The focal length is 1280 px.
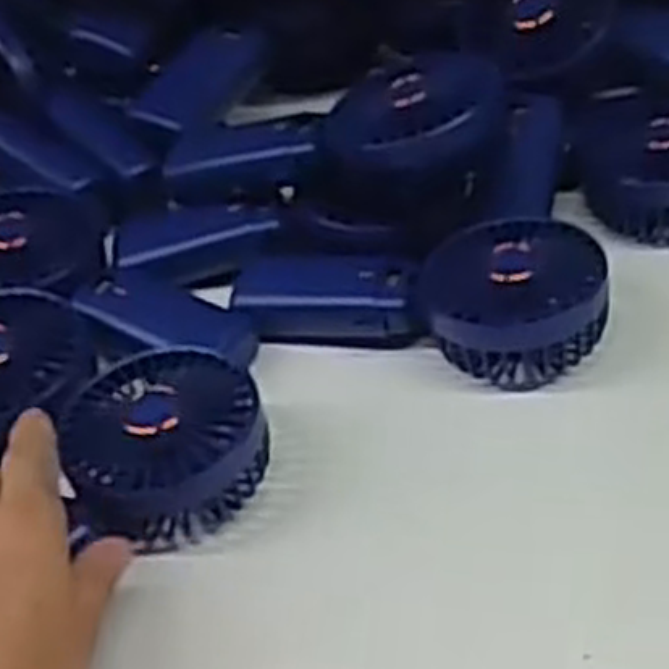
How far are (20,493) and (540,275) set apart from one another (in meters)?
0.260

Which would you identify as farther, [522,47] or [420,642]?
[522,47]

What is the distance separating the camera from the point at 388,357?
0.632m

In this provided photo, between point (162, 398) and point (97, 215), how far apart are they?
0.638 feet

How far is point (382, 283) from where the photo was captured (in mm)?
630

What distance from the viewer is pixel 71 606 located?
0.463 metres

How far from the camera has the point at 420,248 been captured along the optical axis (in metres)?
0.632

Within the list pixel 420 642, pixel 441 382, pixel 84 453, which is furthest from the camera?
pixel 441 382

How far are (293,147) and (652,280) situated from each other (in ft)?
0.647

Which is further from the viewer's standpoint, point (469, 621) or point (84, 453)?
point (84, 453)

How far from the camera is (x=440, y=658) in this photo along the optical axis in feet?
1.600

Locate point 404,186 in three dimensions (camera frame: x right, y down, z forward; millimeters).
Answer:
(35, -73, 638)

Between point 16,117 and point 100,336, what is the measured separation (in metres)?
0.210

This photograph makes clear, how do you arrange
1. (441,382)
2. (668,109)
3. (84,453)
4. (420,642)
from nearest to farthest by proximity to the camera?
(420,642) < (84,453) < (441,382) < (668,109)

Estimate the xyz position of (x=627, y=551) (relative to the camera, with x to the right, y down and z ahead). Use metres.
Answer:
(0.121, 0.090, 0.519)

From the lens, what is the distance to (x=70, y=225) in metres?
0.715

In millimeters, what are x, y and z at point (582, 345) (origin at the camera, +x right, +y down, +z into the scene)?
(117, 5, 599)

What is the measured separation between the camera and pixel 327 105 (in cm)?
67.0

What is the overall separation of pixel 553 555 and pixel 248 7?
433mm

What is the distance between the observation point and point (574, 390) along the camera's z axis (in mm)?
602

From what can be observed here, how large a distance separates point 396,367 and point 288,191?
0.128 meters

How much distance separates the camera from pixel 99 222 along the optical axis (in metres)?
0.725

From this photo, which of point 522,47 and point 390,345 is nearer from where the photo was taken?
point 390,345
